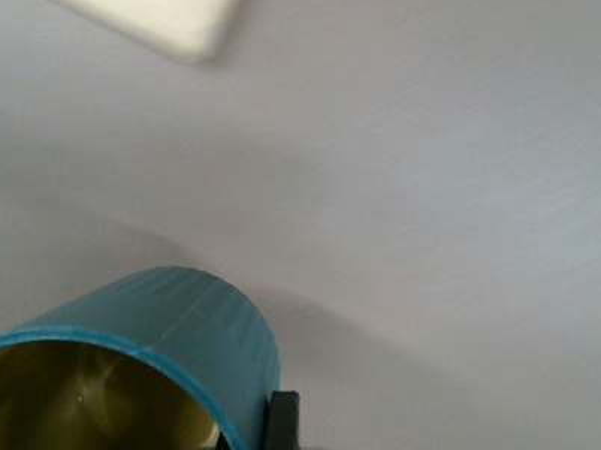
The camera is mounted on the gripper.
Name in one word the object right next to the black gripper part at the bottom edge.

Cup

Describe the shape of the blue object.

Hollow and cylindrical

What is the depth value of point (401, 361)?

0.259 m.

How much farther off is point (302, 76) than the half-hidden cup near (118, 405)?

0.034 m.

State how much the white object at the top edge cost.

Can't tell from the photo

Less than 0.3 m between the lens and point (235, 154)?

Yes.

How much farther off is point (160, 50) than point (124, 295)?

0.063 m.

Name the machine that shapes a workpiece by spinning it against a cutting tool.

A lathe

